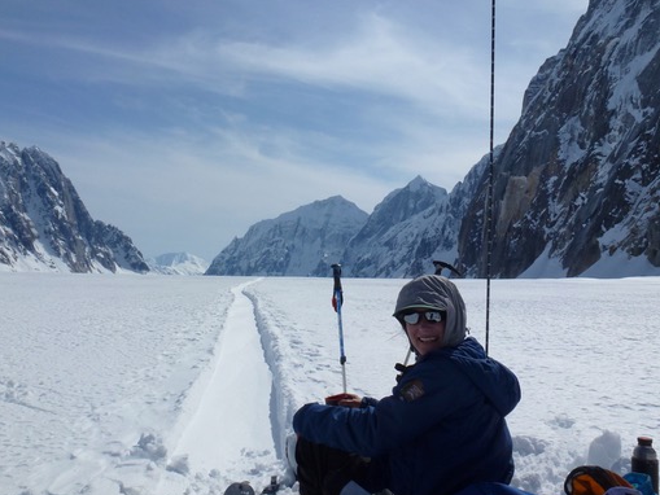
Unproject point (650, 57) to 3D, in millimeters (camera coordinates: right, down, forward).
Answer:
(40257, -23922, 77381)

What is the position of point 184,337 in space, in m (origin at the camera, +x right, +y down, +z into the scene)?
(-3.16, 1.96, 13.05)

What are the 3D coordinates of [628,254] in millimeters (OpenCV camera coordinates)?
(30253, 718, 62641)

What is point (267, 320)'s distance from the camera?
1694 centimetres

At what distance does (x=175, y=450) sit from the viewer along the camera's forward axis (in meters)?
5.68

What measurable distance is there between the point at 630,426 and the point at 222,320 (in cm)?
1247

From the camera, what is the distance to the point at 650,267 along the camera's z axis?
58689 mm

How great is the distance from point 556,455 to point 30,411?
5467mm

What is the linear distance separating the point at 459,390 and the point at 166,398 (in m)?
5.39

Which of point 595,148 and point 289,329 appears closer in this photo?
point 289,329

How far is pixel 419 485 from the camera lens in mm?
3166

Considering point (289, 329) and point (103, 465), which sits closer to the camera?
point (103, 465)

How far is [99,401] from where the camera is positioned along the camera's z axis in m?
7.24

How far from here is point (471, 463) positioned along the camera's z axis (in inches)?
124

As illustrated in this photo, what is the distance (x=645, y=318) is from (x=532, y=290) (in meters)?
16.4

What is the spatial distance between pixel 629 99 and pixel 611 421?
82325 mm

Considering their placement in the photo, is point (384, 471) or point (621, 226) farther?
point (621, 226)

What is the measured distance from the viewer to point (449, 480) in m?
3.13

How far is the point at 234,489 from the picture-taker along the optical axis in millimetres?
4255

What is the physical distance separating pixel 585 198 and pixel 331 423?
271ft

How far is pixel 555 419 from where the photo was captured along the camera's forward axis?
6.37 m

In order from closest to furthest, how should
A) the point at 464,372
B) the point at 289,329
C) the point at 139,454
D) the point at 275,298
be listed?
1. the point at 464,372
2. the point at 139,454
3. the point at 289,329
4. the point at 275,298

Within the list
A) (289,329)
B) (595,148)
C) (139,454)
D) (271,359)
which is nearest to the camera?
(139,454)
